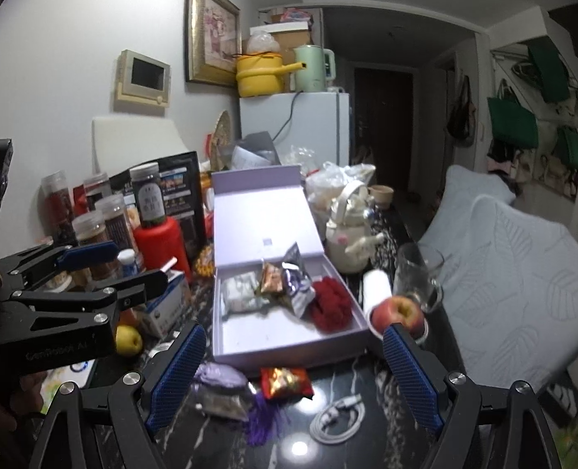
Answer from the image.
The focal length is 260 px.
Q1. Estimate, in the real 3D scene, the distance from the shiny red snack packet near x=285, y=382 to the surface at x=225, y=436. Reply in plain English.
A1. Roughly 0.107 metres in a straight line.

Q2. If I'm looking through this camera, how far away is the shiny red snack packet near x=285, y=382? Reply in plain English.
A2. Estimated at 0.280 metres.

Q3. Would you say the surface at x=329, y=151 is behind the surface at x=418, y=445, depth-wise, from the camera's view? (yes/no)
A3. yes

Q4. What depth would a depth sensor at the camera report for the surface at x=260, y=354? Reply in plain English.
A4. Somewhere near 0.303 metres.

